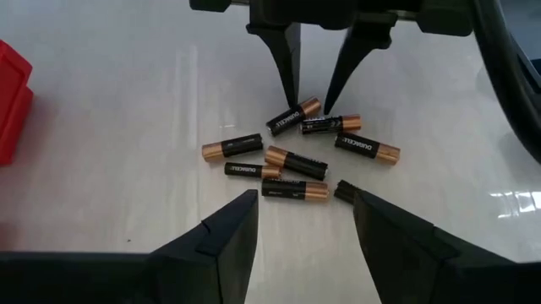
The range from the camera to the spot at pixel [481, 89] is 9.5 inches.
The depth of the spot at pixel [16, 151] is 9.6 inches.
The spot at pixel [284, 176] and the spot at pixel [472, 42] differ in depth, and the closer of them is the spot at pixel [284, 176].
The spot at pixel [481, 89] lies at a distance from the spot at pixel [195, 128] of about 10.1 inches.
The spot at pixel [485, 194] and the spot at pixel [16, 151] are 15.5 inches apart.
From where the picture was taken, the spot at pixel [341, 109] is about 9.5 inches away.
